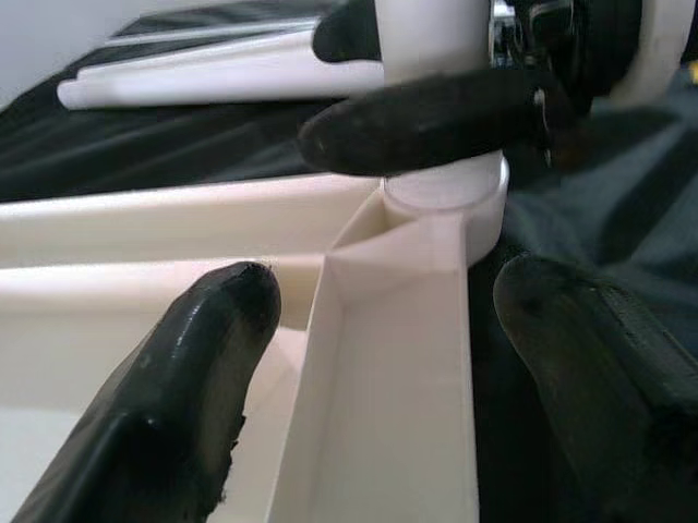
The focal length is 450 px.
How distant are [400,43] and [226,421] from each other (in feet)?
0.425

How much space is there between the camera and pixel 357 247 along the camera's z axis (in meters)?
0.190

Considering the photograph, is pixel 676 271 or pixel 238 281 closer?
pixel 238 281

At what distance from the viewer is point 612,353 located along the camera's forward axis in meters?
0.064

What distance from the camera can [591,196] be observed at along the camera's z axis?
244mm

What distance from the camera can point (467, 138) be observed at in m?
0.129

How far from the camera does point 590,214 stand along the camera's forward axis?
0.236m

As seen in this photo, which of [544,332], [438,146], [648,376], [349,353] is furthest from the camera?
[349,353]

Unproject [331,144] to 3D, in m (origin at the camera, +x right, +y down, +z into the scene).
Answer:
(-0.007, -0.036, 0.136)

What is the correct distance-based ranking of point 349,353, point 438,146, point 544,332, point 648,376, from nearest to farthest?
point 648,376, point 544,332, point 438,146, point 349,353

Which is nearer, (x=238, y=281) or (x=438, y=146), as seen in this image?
(x=238, y=281)

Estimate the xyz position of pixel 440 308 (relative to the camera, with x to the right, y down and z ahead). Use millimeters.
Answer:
(36, 20, 182)

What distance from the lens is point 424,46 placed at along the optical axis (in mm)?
143

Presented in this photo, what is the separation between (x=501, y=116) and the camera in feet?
0.412

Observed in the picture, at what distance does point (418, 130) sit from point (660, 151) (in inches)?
8.21

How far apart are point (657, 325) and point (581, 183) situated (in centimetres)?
21.3

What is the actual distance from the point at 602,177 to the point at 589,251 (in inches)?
2.37

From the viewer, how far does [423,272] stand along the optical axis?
0.641 feet

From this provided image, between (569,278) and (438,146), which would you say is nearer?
(569,278)

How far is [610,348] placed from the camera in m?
0.064

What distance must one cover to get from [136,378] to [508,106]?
115 mm

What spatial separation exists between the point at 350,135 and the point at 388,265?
0.245 feet

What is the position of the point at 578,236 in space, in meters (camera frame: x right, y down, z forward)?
(0.116, -0.012, 0.227)
